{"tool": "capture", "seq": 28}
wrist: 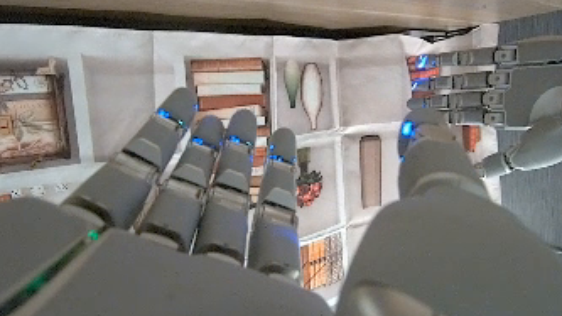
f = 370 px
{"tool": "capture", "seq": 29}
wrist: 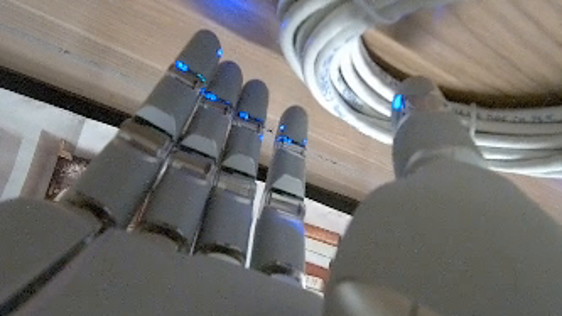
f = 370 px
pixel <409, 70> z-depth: 0.17 meters.
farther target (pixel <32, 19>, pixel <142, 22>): Pixel <32, 19>.
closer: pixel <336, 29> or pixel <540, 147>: Pixel <336, 29>.
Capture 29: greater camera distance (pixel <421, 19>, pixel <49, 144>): Pixel <49, 144>.
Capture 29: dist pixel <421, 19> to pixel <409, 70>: 0.04 meters.
